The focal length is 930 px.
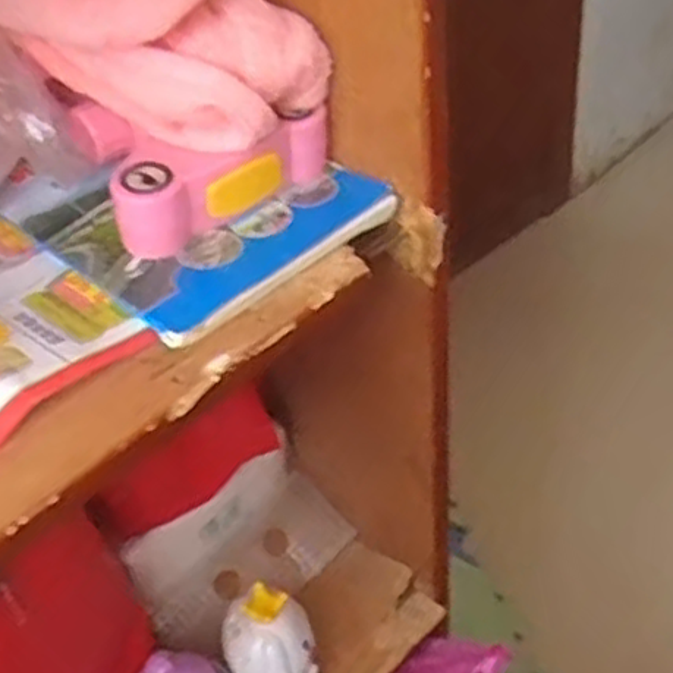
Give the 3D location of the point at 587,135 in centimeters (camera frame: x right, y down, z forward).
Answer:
(53.7, -42.9, 193.9)

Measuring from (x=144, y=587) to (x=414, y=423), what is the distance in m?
0.204

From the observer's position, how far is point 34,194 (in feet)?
1.542

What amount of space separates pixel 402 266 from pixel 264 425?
17.6 centimetres

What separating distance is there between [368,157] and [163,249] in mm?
113

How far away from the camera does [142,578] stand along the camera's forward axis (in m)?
0.612

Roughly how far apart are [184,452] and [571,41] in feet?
4.557

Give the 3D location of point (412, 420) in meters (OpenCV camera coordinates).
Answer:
(0.046, 0.050, 0.565)

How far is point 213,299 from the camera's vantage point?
413 mm

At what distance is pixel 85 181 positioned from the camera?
46.7 centimetres

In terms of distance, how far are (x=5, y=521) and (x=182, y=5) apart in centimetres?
21.8

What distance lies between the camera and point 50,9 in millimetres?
390

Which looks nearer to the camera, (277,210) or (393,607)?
(277,210)

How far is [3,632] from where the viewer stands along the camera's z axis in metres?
0.434

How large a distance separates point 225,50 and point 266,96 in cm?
2.9

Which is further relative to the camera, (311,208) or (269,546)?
(269,546)

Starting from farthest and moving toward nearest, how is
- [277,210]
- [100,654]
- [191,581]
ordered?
[191,581], [100,654], [277,210]

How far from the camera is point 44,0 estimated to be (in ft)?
1.279

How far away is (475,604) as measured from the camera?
119.2cm

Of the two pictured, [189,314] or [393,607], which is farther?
[393,607]

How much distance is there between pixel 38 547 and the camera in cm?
43.8

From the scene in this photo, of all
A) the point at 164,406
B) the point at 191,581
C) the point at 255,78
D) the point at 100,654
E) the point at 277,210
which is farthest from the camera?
the point at 191,581

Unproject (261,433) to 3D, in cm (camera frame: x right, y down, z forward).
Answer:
(-4.8, 6.3, 61.6)
